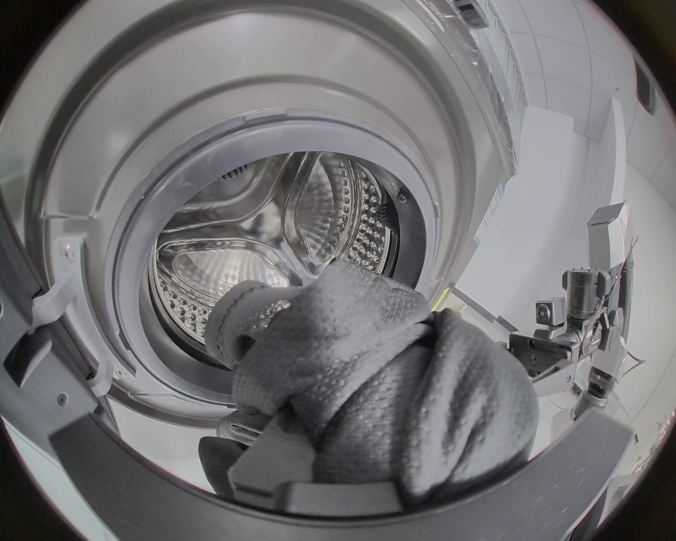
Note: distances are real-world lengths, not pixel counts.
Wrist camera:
How far is point <459, 177> from point <427, 144>? Answer in a sentence.
Answer:
Measured in 3D, the distance from point <459, 177> to point <427, 144> is 0.067 m.
Find which of point <220, 194> and point <459, 177> lies farther from the camera. Answer in a sentence.
Answer:
Comparing point <220, 194> with point <459, 177>, the object at greater depth is point <220, 194>.
Say the depth of point <192, 170>. Answer in a sentence.
Answer:
The depth of point <192, 170> is 0.061 m.
How far is point <473, 213> to point <315, 198>? Tell me briefly.
Answer:
Straight-line distance, point <473, 213> to point <315, 198>: 0.332 m.
how far between point <220, 194> and point <192, 170>
Answer in a sentence.
Answer:
A string stretched from point <220, 194> to point <192, 170> would measure 0.300 m.
Would you say point <186, 220> or point <473, 213> is farther from the camera? Answer in a sentence.
Answer:
Comparing how far point <186, 220> and point <473, 213> are from the camera, the farther is point <186, 220>.
Estimate depth: point <315, 198>. Answer in a sentence.
Answer:
The depth of point <315, 198> is 0.418 m.
